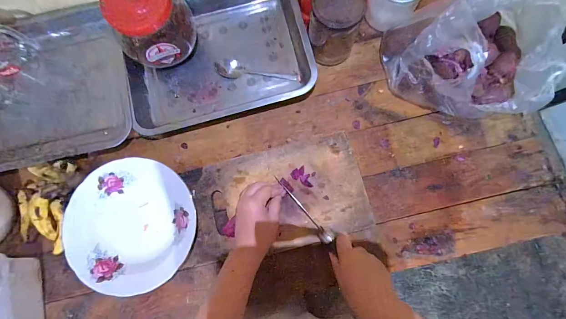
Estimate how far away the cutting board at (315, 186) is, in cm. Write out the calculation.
Opposite edges: (195, 206), (364, 186)
Real size across the view ~ 29.9 cm
Size in the image = sqrt((364 - 195)**2 + (206 - 186)**2) = 170 px
Focal length ~ 280 px
Depth = focal length * real size / size in the image = 280 * 29.9 / 170 = 49.2 cm
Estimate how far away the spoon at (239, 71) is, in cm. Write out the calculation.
Opposite edges: (215, 70), (297, 73)
Real size across the view ~ 15.4 cm
Size in the image = sqrt((297 - 215)**2 + (73 - 70)**2) = 82 px
Depth = focal length * real size / size in the image = 280 * 15.4 / 82 = 52.6 cm
